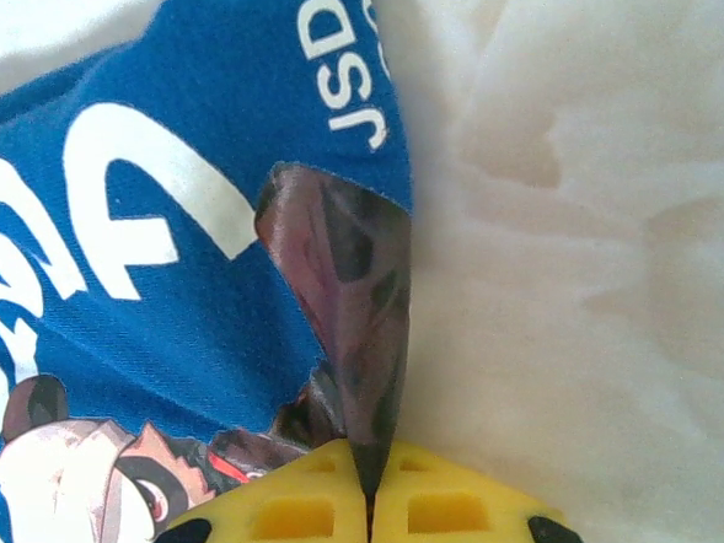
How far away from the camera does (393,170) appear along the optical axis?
0.237 feet

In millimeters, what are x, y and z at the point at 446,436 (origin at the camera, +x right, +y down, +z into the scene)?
(15, 29, 85)

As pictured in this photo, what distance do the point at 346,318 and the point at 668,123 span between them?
0.049m

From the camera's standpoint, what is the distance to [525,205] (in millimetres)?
67

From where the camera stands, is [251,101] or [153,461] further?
[153,461]

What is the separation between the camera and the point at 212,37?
7.8 centimetres

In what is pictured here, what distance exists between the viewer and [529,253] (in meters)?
0.068

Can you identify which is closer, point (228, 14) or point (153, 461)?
point (228, 14)

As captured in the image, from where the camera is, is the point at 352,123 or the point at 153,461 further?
the point at 153,461

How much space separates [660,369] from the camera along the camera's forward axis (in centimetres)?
6.5

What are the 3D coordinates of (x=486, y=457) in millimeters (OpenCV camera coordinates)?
(21, 32, 82)

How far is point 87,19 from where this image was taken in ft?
0.313

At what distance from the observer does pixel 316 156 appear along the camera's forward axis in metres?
0.075

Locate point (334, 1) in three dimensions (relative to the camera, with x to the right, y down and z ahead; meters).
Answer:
(-0.004, -0.039, 0.070)

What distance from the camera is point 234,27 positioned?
0.249 feet

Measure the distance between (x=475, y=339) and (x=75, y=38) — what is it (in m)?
0.098

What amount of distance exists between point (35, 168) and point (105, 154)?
0.068 feet

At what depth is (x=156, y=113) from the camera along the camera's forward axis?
0.084 m

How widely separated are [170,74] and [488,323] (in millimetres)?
67

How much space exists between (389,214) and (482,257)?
15 millimetres

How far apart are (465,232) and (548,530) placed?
0.041 m
